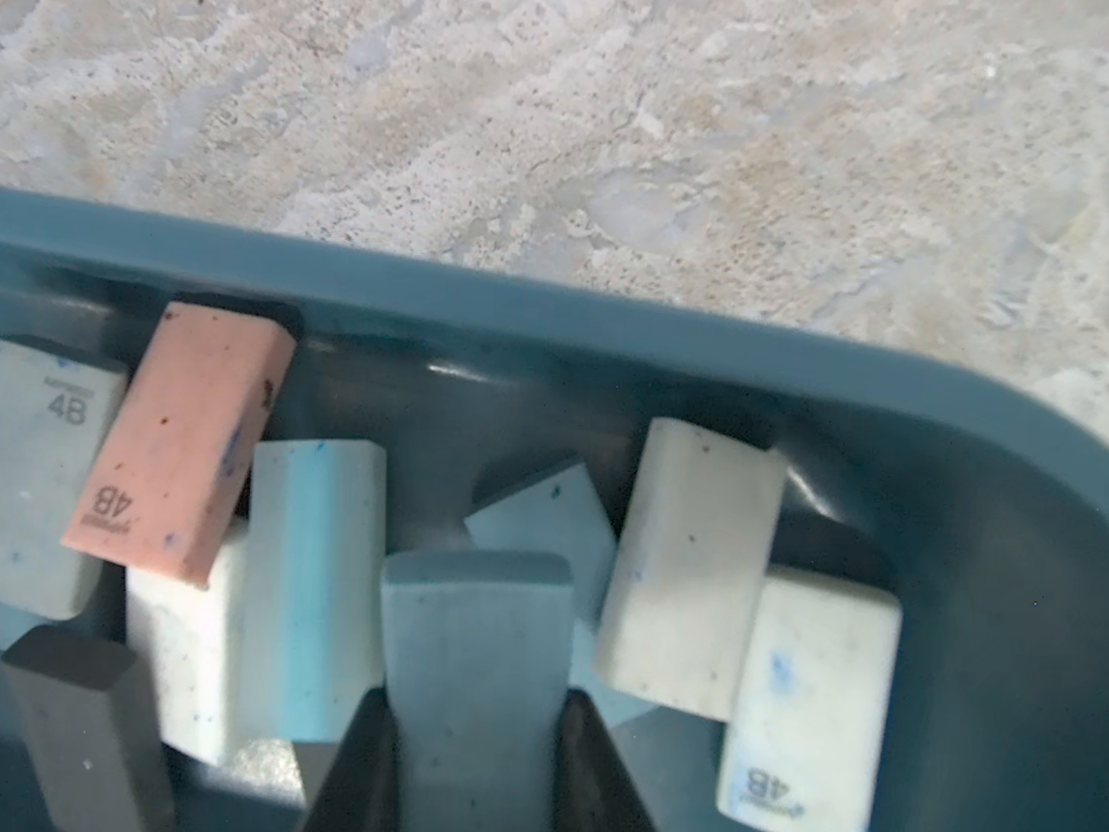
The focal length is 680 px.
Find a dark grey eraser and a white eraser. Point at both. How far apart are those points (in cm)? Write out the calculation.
Dark grey eraser: at (80, 682), depth ≈ 11.9 cm
White eraser: at (817, 678), depth ≈ 12.0 cm
Gap in the image plane ≈ 13.0 cm
Depth gap = 12.0 - 11.9 = 0.1 cm
Straight-line distance = sqrt(gap in the image plane^2 + depth gap^2) = sqrt(13.0^2 + 0.1^2) = 13.0 cm
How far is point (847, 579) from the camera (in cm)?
12.5
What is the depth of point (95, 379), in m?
0.12
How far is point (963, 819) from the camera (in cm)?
10.4
